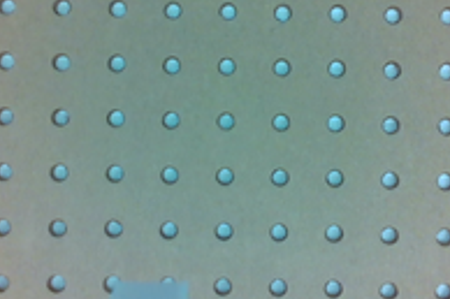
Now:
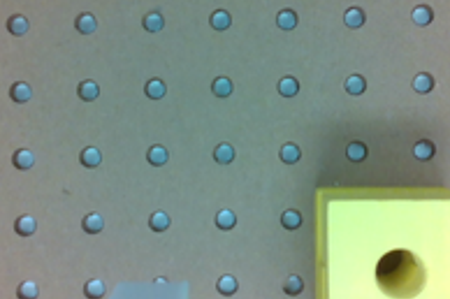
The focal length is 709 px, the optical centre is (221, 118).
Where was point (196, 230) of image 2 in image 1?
out of view
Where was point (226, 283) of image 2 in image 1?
out of view
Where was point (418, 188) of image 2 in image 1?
out of view
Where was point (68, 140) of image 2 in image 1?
out of view
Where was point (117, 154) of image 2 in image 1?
out of view
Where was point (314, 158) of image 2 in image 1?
out of view
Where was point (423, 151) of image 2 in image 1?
out of view
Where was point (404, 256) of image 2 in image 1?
out of view
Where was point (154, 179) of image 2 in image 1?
out of view
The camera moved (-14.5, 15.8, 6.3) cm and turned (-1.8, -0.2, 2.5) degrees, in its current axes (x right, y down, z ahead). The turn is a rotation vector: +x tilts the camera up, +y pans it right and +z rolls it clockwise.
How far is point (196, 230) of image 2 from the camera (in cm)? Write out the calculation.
Match in image 1: out of view, so can't triangulate
Estimated depth ≈ 27.0 cm
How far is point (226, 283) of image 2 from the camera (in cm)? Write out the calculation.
Match in image 1: out of view, so can't triangulate
Estimated depth ≈ 27.3 cm
